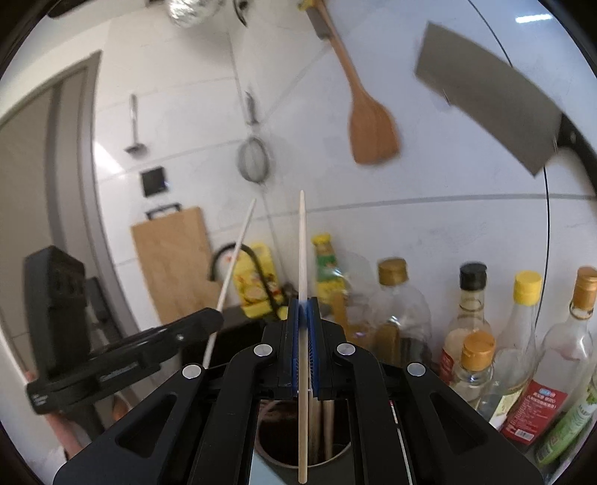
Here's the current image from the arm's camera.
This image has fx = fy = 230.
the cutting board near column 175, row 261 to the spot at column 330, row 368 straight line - 0.734 metres
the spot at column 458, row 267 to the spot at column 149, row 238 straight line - 0.795 metres
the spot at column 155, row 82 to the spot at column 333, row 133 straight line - 0.773 metres
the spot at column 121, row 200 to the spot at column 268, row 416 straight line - 0.775 metres
